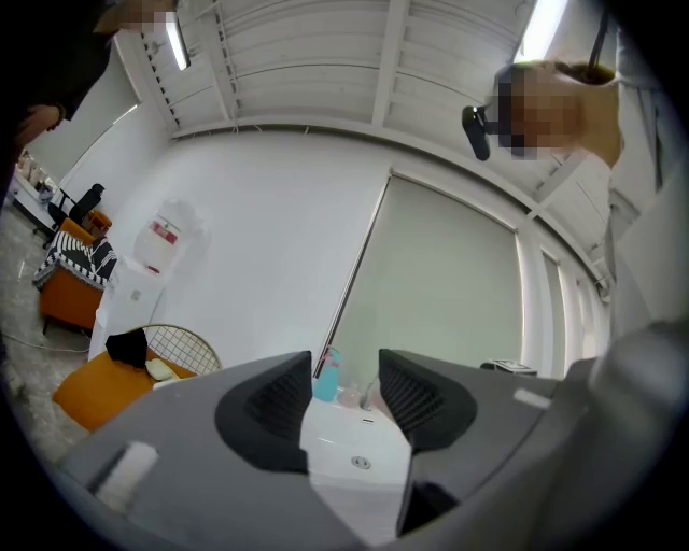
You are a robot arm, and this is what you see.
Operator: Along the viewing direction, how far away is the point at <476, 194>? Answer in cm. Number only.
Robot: 124
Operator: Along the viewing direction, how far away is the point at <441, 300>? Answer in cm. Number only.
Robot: 98
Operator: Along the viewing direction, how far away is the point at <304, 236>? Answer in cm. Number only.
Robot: 89
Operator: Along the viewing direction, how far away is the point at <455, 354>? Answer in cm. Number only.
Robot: 85
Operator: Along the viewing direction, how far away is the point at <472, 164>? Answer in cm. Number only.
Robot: 110
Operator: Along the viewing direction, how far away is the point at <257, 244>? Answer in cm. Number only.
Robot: 84
